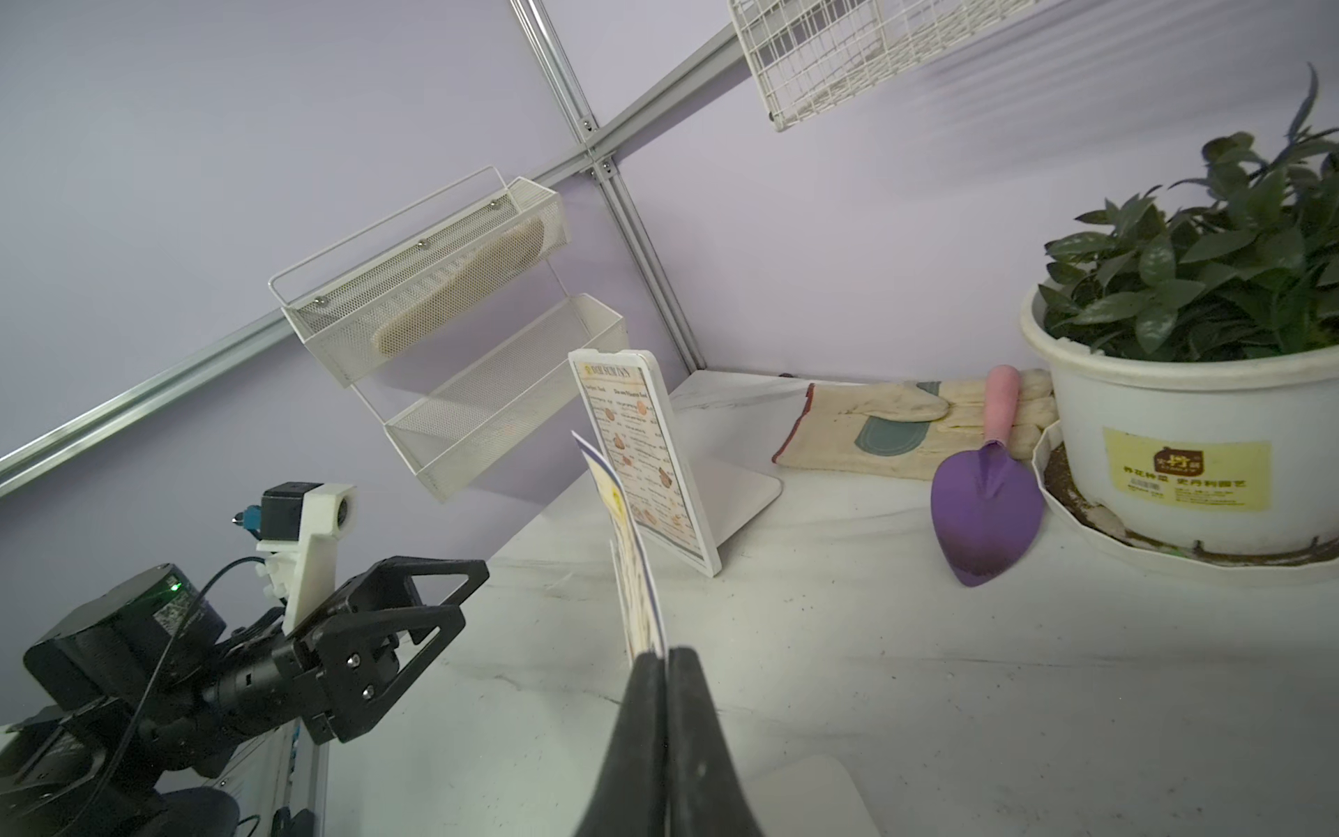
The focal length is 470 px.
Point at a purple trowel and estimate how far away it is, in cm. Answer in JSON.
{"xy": [987, 503], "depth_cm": 35.2}
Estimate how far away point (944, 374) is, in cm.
53.2
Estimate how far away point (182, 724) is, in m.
0.286
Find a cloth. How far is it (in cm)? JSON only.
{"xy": [862, 428], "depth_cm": 51.2}
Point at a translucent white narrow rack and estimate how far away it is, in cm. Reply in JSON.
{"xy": [509, 376], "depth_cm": 70.4}
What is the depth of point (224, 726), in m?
0.292
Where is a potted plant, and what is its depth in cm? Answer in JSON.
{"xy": [1183, 315], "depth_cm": 22.6}
